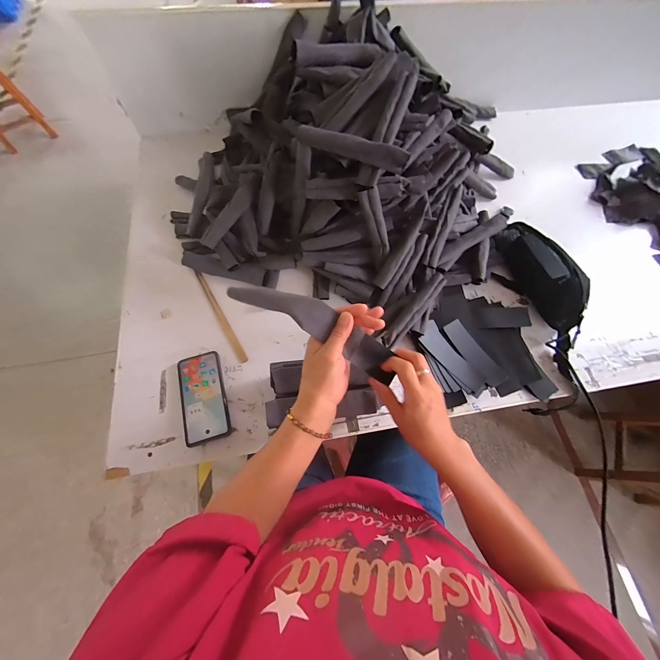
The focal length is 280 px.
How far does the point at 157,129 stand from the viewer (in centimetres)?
77.1

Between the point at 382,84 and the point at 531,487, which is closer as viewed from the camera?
the point at 382,84

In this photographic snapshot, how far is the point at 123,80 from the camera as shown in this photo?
0.691 metres

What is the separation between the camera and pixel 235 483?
33.6 centimetres

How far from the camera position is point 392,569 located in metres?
0.256

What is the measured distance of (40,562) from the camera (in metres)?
1.098

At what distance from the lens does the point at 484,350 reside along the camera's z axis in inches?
23.29

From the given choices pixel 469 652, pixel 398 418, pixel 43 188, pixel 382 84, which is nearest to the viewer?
pixel 469 652

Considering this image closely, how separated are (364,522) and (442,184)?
0.678m

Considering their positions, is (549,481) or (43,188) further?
(43,188)

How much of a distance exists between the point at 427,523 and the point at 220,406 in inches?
14.87

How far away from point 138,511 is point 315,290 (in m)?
1.206

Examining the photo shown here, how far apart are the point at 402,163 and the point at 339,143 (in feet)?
0.358

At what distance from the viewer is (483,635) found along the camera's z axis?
0.210 m

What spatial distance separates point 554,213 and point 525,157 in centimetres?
21.6

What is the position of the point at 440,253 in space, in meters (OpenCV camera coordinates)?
(0.231, -0.159, 0.588)

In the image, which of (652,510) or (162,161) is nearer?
(162,161)

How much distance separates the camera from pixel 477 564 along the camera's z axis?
28.8 cm

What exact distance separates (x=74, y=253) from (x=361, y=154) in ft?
7.650

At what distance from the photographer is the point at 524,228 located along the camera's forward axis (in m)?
0.650

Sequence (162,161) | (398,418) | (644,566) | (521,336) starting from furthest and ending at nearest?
(644,566), (162,161), (521,336), (398,418)

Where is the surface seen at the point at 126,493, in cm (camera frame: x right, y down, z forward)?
(-81.8, 65.7, 113.2)

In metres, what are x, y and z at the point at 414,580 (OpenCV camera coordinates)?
(0.075, 0.222, 0.249)
